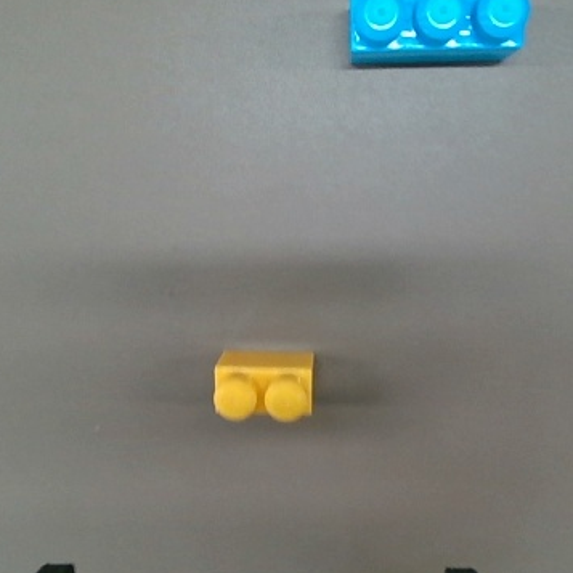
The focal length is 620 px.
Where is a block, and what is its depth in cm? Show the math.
Location: (437, 24)
Edges: (350, 24), (526, 22)
Apparent size = sqrt((526 - 350)**2 + (24 - 22)**2) = 176 px
Real size ~ 9.2 cm
Depth = focal length * real size / apparent size = 620 * 9.2 / 176 = 32.4 cm
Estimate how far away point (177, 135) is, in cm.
39.1
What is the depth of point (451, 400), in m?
0.433
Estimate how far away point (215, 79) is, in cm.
38.1
